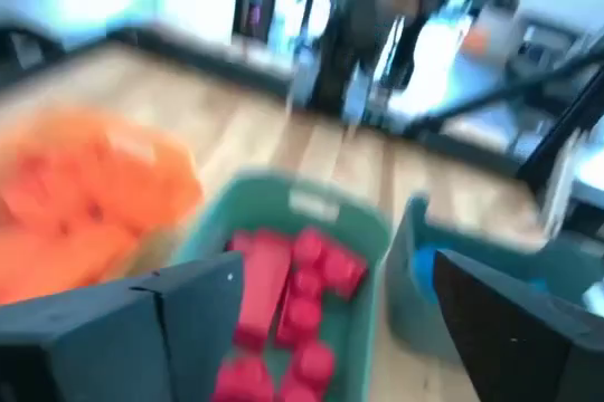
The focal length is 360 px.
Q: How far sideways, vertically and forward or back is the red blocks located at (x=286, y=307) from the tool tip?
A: left: 2.6 cm, then down: 11.8 cm, then forward: 14.3 cm
